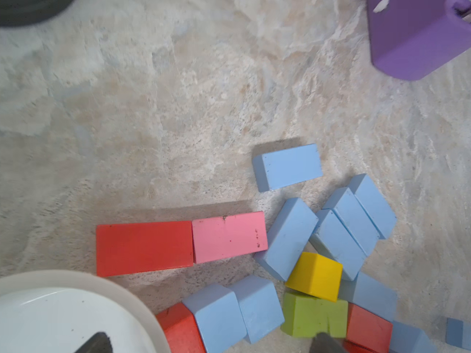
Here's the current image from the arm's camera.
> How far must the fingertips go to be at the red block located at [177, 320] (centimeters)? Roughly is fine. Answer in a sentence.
From the end effector fingertips to the red block located at [177, 320] it is 6 cm.
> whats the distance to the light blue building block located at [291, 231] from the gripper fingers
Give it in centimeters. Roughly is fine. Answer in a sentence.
The separation between the fingertips and the light blue building block located at [291, 231] measures 12 cm.
